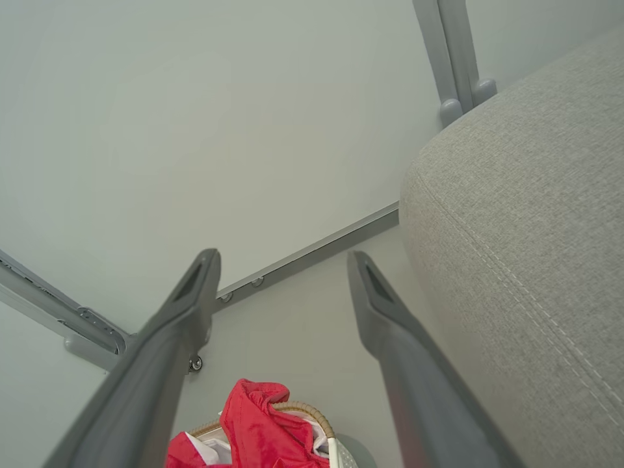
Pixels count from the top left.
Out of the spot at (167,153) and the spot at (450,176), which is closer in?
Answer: spot at (450,176)
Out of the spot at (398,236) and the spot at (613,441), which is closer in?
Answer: spot at (613,441)
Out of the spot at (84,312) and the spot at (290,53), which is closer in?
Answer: spot at (290,53)
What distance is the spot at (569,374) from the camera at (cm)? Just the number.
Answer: 18.9
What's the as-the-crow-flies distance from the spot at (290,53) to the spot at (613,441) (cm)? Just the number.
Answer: 56.2
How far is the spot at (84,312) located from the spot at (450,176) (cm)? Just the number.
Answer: 88.1
